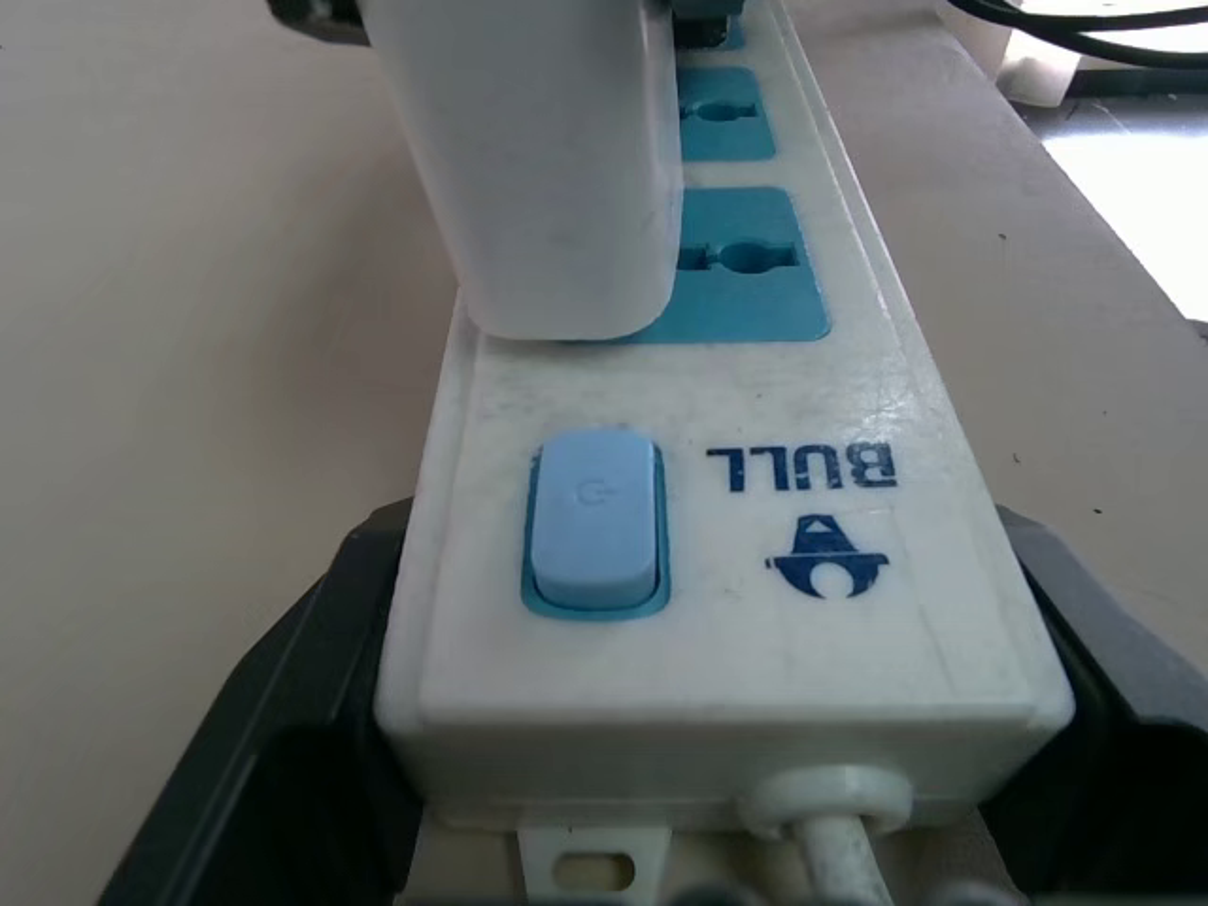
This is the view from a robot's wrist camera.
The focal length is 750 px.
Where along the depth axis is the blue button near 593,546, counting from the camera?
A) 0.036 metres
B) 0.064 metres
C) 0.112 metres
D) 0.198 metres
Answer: B
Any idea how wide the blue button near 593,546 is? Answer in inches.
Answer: 0.4 inches
